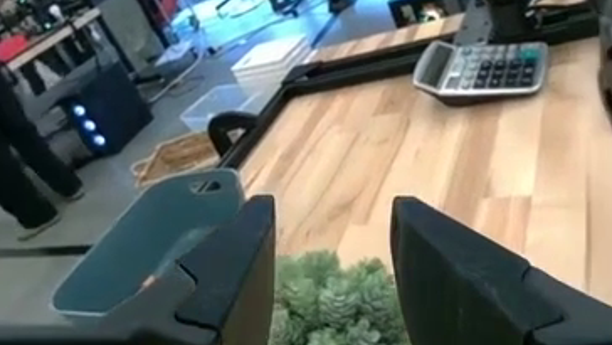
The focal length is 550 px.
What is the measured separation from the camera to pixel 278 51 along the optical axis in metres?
2.999

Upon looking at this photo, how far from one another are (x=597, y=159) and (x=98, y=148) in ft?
12.331

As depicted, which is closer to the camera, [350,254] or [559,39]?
[350,254]

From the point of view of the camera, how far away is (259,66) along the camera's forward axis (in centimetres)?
294.9

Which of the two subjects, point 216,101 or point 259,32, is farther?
point 259,32

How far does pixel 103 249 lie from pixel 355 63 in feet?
1.631

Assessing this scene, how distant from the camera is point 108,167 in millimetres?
3663

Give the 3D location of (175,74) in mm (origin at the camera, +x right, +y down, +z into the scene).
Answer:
(-1118, -837, 4571)

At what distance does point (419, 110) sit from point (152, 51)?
4419mm

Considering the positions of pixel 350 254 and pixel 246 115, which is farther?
pixel 246 115

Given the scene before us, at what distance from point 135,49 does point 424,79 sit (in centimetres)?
428.0

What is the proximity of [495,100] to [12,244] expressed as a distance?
10.875 ft

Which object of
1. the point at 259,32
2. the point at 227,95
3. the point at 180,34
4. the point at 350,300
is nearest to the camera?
the point at 350,300

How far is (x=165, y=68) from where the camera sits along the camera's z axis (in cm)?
452.6

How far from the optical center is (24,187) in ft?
10.408

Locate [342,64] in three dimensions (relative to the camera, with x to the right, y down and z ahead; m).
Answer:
(0.059, -0.180, 0.898)

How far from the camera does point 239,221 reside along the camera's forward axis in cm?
9.4

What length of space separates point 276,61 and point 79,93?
1569mm

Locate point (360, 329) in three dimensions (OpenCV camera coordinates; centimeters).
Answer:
(2.8, 8.1, 29.0)

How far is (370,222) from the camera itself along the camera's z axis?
1.834 ft

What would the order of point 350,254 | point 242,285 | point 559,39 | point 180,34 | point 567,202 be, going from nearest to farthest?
1. point 242,285
2. point 567,202
3. point 350,254
4. point 559,39
5. point 180,34

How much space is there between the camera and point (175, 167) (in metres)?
2.681

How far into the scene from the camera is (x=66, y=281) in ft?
1.788
